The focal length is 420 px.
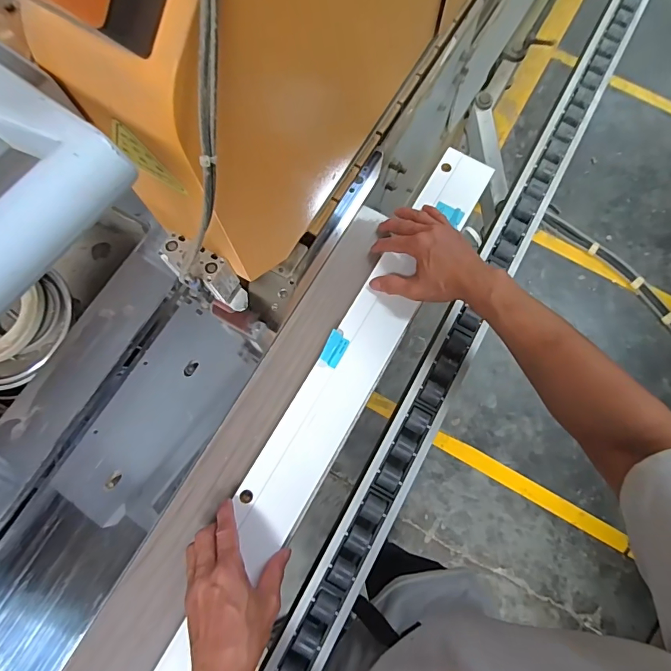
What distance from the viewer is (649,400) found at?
13.05 inches

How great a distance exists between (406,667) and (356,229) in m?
0.481

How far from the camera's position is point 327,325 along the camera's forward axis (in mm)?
550

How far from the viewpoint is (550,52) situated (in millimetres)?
1733

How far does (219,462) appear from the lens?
495 millimetres

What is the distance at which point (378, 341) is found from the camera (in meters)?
0.524

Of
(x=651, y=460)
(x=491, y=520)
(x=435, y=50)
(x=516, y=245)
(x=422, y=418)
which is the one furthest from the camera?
(x=491, y=520)

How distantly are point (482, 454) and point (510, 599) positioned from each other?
42.6 centimetres

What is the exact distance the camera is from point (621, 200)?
1596 mm

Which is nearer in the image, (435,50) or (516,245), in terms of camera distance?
(516,245)

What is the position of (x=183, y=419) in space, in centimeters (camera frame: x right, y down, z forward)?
(-30.3, 17.1, 87.2)

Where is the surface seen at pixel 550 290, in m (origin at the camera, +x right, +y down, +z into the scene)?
(0.799, -0.165, 1.514)

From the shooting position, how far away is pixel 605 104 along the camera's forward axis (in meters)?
1.744

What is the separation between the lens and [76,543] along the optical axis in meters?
0.474

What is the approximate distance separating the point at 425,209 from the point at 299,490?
387 mm

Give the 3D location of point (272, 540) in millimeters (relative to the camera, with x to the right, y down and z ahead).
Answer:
(-66, 222, 456)

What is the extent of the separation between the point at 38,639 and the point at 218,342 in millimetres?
563

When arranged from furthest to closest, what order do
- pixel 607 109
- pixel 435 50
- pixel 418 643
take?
pixel 607 109, pixel 435 50, pixel 418 643

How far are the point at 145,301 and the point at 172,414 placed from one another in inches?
15.49

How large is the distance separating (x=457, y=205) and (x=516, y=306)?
200 mm

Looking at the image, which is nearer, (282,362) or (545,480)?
(282,362)

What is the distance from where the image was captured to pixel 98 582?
46.5 cm
